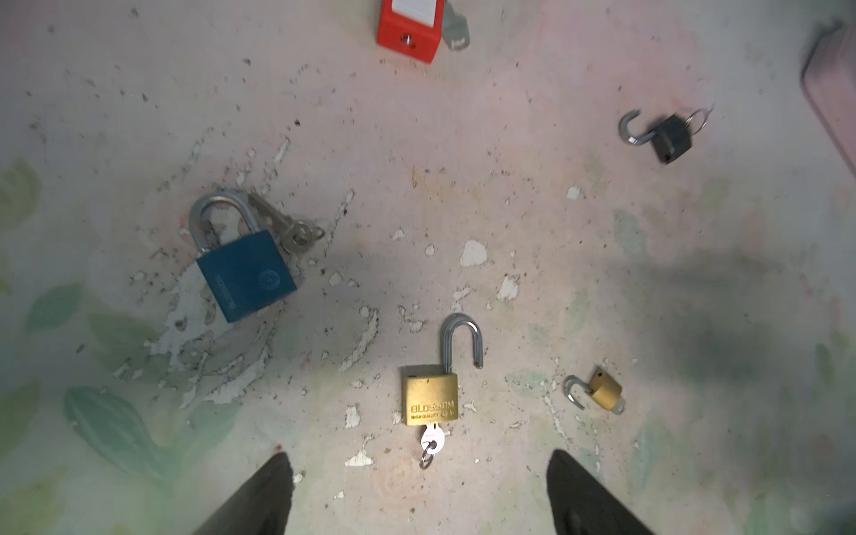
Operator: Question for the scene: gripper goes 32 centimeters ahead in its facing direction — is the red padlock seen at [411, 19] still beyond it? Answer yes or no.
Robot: No.
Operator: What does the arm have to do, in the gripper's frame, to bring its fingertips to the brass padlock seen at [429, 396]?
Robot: The fingertips will meet the brass padlock seen at [429, 396] after a gripper-frame move of 1.0 centimeters to the right, 4.9 centimeters down and 7.7 centimeters forward.
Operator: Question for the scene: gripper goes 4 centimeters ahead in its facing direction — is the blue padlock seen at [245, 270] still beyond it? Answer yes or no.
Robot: Yes.
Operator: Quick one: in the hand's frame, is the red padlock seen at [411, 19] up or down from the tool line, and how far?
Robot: For the arm to point straight at the red padlock seen at [411, 19], its up/down shift in gripper coordinates is 14.5 centimeters up.
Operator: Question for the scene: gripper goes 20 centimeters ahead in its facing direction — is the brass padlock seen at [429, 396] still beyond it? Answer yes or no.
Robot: No.
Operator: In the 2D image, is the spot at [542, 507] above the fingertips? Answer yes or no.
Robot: No.
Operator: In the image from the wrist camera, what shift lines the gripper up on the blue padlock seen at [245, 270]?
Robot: Translate 8.7 centimeters to the left and 2.7 centimeters up.
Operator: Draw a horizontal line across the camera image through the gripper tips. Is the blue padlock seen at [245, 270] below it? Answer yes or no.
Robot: No.
